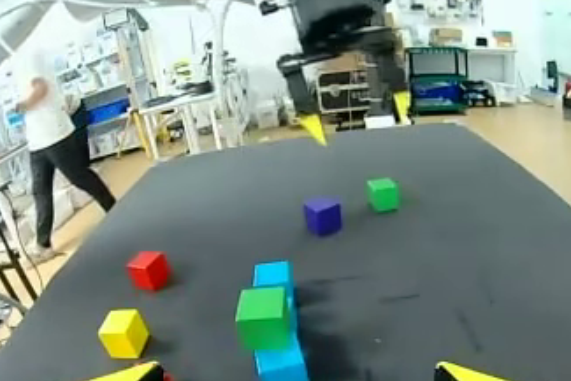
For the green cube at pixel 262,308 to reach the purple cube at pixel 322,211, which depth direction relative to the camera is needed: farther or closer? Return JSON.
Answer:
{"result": "farther"}
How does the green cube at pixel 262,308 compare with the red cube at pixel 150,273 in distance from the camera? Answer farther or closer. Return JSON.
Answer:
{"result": "closer"}
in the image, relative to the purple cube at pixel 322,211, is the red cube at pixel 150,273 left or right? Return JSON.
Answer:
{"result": "left"}
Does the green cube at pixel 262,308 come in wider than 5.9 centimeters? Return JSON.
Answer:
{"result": false}
